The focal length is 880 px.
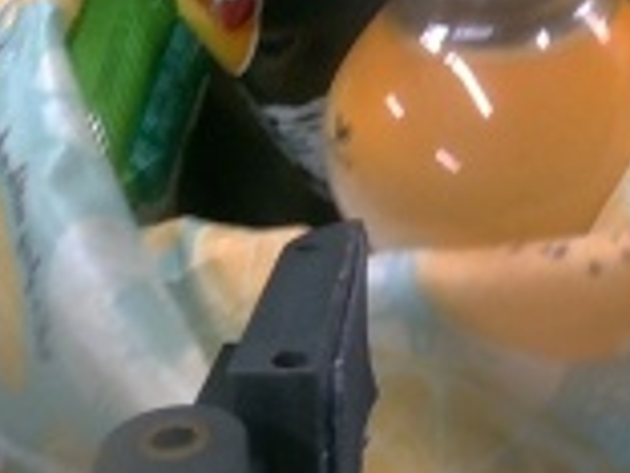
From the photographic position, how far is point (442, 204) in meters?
0.13

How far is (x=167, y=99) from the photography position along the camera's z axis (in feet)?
0.64

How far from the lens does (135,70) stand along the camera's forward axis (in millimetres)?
195

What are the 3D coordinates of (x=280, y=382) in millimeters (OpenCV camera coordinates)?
(-2, 12, 72)

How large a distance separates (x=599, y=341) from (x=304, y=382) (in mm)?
54

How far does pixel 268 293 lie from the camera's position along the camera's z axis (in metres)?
0.09

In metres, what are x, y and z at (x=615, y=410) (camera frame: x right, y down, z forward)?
(0.043, 0.025, 0.120)

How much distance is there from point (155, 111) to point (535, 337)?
10.9cm

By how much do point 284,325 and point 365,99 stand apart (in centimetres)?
6.6

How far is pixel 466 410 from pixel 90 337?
0.06 m

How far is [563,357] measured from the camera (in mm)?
117

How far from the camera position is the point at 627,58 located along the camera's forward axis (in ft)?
0.42

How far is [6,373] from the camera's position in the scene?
0.16 metres

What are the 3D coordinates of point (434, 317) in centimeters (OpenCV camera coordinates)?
(1.6, 1.1, 11.7)

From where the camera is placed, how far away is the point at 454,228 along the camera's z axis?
0.13 m

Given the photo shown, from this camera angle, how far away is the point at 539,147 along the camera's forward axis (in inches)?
4.99
